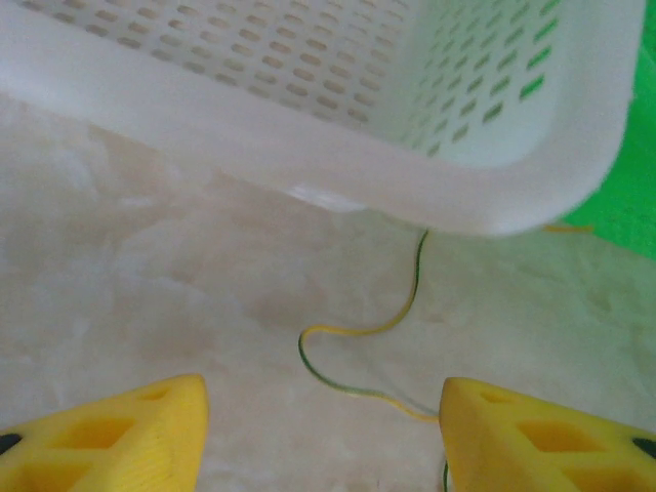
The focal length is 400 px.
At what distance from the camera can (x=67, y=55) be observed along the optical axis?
2.92 inches

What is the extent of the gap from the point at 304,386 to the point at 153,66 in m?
0.128

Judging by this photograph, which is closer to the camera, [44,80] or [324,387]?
[44,80]

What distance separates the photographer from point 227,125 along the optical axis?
0.076 metres

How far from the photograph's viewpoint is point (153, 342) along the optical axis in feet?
0.519

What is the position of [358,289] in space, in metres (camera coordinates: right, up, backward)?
(0.016, -0.017, -0.176)

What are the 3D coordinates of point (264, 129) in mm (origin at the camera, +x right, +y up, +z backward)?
(-11, 23, -77)

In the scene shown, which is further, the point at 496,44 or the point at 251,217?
the point at 251,217

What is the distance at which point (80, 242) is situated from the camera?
0.538 ft

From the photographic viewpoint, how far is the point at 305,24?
0.661ft

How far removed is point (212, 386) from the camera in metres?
0.157

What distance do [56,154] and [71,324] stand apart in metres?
0.074

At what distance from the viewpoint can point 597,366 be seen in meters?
0.183

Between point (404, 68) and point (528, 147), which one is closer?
point (528, 147)

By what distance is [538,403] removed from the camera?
77 millimetres

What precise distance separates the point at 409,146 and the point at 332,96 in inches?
2.15

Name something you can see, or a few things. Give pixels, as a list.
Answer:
- single yellow-green strand (359,333)

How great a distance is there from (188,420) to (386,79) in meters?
0.177
